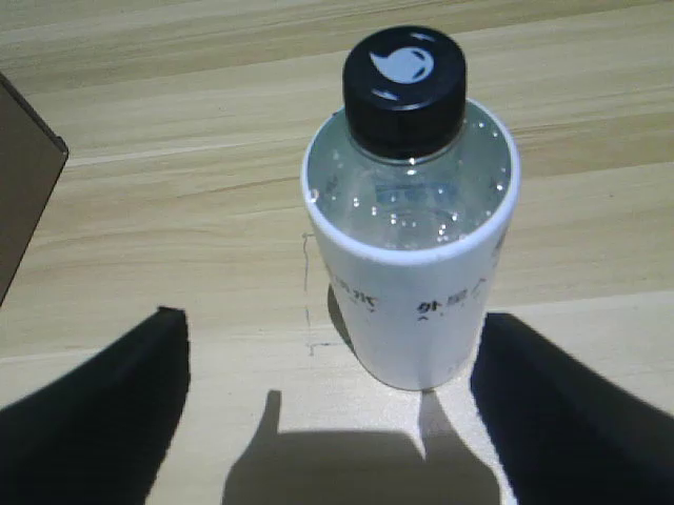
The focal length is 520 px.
- Could you check which is nearer to the camera, the white bottle seen at (x=411, y=264) or the surface at (x=319, y=32)?
- The white bottle seen at (x=411, y=264).
- How far into the scene is the surface at (x=21, y=455), counting from the camera?
- 2.5 inches.
- Estimate how far from the lens the surface at (x=655, y=332) is.
- 10.4 inches.
